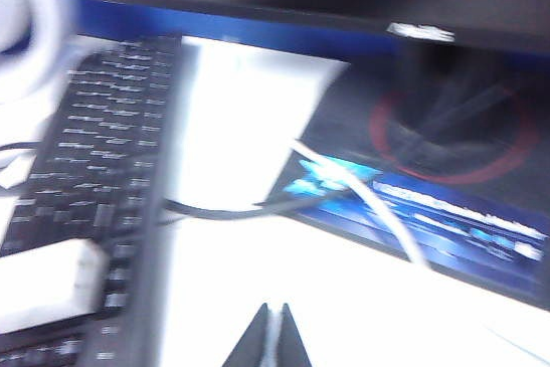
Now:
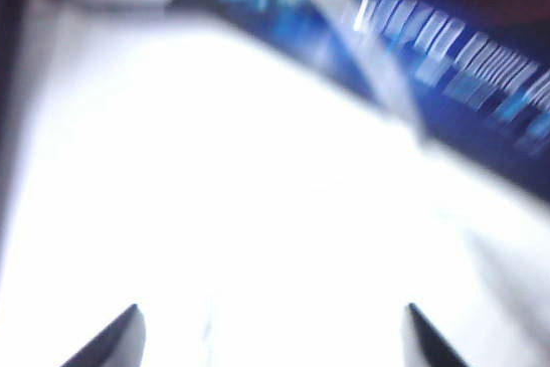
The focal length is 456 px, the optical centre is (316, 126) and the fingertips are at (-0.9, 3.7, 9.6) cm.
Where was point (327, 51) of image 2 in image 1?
[356, 225]
